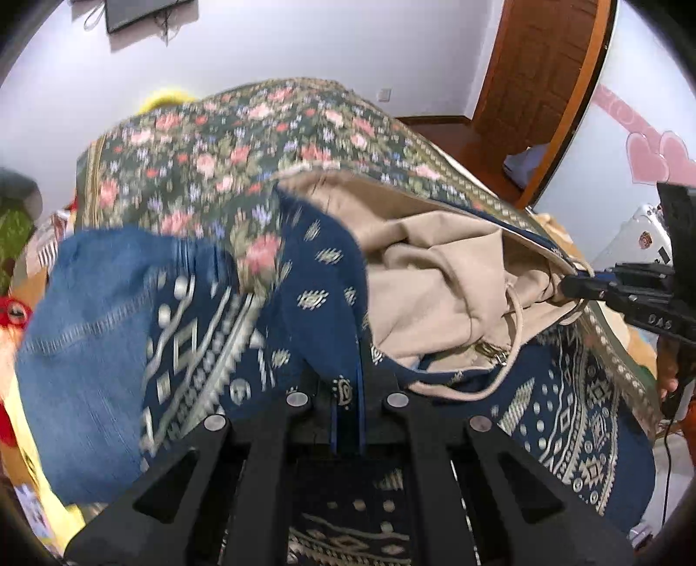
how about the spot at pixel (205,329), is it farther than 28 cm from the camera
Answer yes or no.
No

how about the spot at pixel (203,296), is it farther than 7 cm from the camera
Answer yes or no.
Yes

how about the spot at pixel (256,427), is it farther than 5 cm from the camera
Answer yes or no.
Yes

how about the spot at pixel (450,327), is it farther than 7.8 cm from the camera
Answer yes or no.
Yes

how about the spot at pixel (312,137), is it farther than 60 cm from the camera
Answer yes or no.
No

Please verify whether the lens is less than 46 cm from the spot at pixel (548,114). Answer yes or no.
No

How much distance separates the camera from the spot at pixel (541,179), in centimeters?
92.9 cm

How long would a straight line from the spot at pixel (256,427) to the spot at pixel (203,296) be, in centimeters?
13.1 cm

